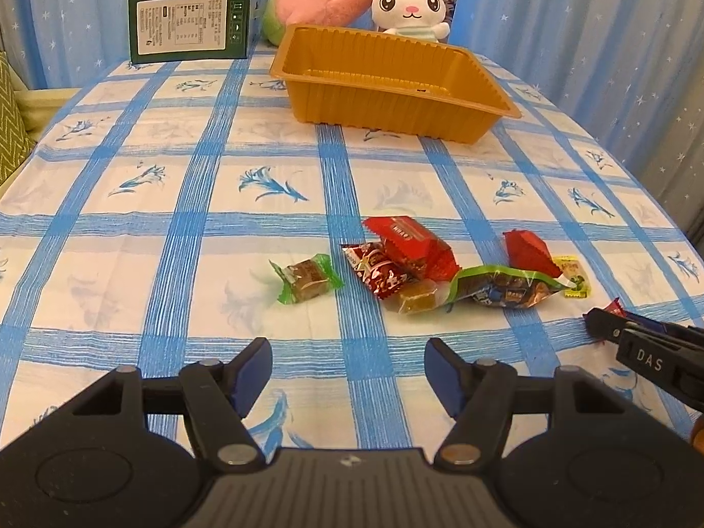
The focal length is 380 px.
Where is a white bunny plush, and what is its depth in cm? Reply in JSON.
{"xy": [406, 9], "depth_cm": 51.0}
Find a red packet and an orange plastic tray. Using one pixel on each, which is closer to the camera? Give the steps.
Red packet: pixel (411, 246), depth ≈ 22.4 cm
Orange plastic tray: pixel (338, 67), depth ≈ 50.5 cm
Compare the depths: 22.4 < 50.5
Closer: red packet
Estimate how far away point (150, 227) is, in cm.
26.2
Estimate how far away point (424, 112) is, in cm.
38.4
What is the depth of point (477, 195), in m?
0.350
